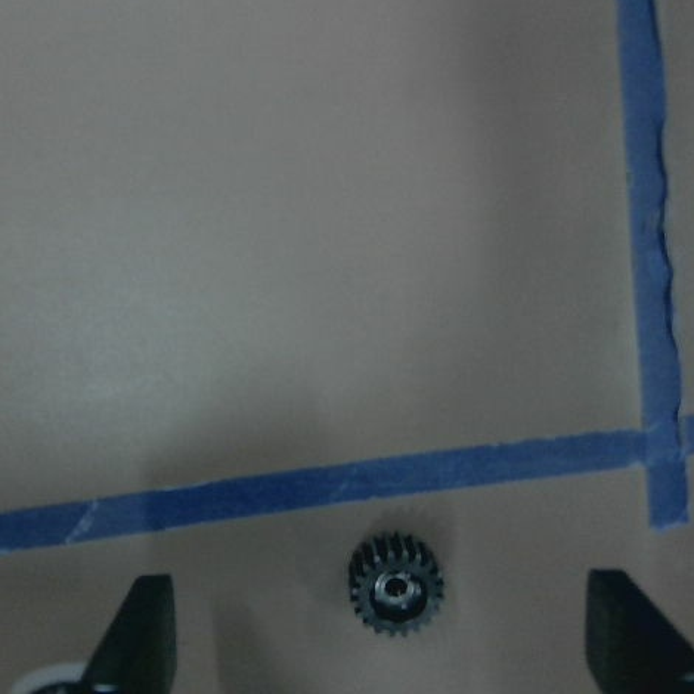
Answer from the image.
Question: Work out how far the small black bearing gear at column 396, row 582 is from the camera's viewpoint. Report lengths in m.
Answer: 0.164 meters

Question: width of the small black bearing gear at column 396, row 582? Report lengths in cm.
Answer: 2.1 centimeters

